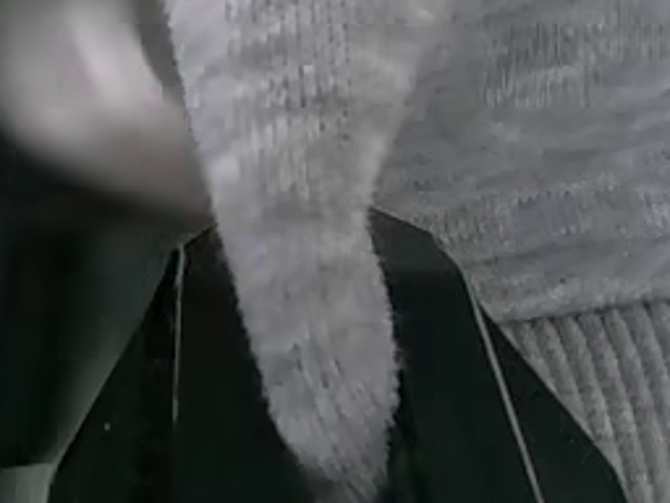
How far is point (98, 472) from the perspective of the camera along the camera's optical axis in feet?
0.206

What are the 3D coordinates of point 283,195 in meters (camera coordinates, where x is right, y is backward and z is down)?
(-0.003, -0.066, -0.004)

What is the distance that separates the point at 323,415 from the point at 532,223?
0.033 meters

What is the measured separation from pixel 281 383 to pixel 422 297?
11mm

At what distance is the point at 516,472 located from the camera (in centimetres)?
6.5

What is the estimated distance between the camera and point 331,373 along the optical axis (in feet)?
0.221

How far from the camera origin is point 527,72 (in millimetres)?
88

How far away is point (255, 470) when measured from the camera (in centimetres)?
6.3

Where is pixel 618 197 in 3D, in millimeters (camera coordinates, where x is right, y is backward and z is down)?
(24, -92, -5)

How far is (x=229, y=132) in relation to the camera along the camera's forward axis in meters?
0.066

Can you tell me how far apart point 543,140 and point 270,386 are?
36 millimetres

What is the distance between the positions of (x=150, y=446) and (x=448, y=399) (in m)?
0.019

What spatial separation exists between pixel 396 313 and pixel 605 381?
33 mm

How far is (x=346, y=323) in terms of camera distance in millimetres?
68

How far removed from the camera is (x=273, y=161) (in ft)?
0.216

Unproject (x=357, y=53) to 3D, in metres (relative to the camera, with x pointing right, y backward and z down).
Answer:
(0.001, -0.065, -0.012)

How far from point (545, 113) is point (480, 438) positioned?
0.112ft

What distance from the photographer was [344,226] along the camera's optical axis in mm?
67
